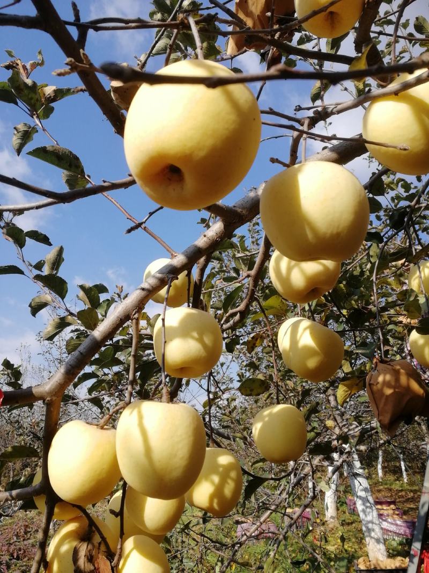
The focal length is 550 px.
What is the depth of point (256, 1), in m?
0.652
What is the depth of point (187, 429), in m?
0.480
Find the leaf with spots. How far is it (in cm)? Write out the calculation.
Position in the image: (59, 158)
Endpoints: (31, 150), (84, 169)
Size in pixels = sqrt((84 - 31)^2 + (169 - 150)^2) = 56 px
Physical size: about 5.4 cm
Depth = focal length * physical size / size in pixels = 550 * 5.4 / 56 = 53.0 cm
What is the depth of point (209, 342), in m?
0.575
